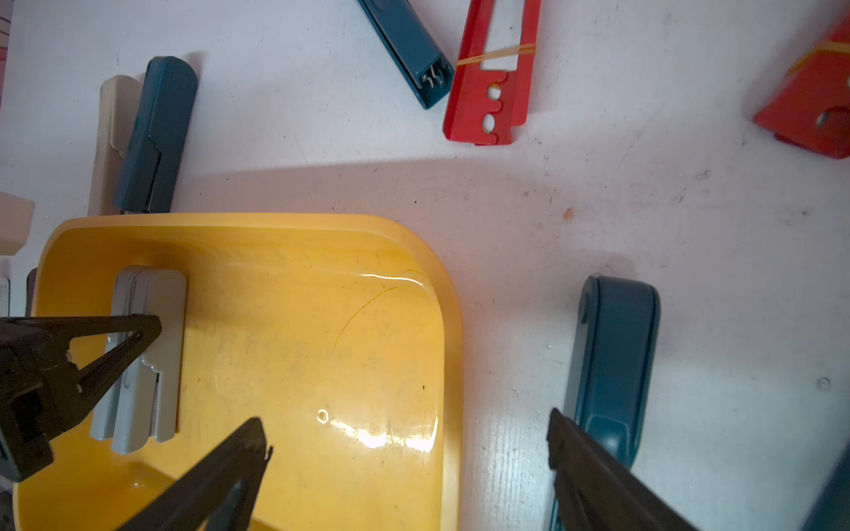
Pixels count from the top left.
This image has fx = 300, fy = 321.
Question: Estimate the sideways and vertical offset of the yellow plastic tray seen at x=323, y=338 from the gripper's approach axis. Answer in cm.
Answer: 7.0 cm left / 5.8 cm down

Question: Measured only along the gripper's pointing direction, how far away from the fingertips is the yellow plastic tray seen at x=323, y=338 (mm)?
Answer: 115 mm

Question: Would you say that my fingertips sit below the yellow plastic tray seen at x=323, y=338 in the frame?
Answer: yes

